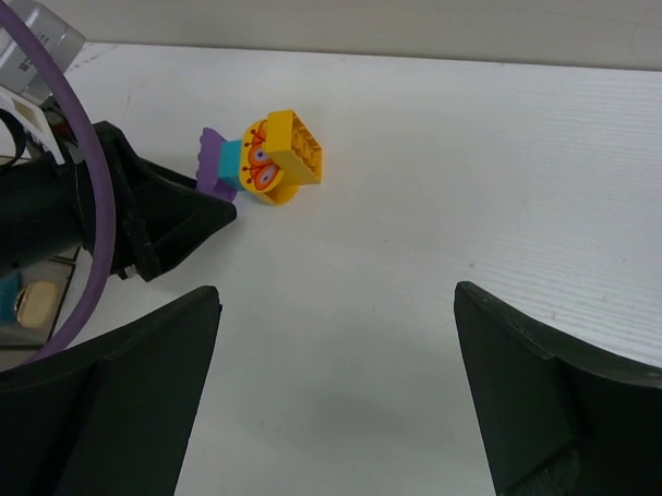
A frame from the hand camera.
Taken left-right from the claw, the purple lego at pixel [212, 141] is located 11 centimetres to the left.
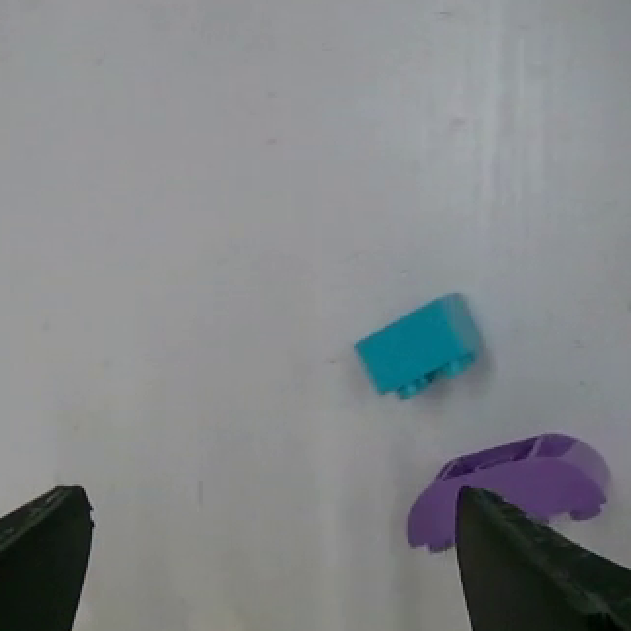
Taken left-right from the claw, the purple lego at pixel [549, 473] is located 8 centimetres to the right.
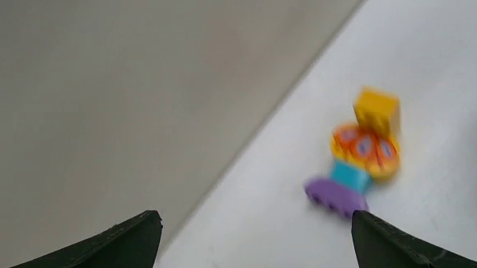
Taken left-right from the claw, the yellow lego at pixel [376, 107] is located 9 centimetres to the right.
